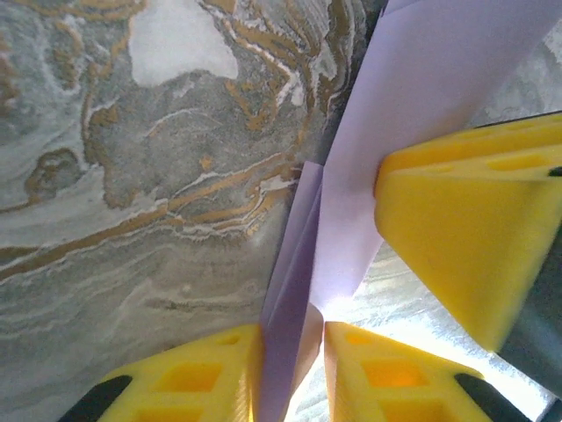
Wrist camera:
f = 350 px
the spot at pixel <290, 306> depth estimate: 96 millimeters
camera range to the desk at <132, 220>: 68 millimeters
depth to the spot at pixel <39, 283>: 62 millimeters
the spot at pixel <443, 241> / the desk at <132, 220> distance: 64 millimeters
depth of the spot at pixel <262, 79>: 77 millimeters
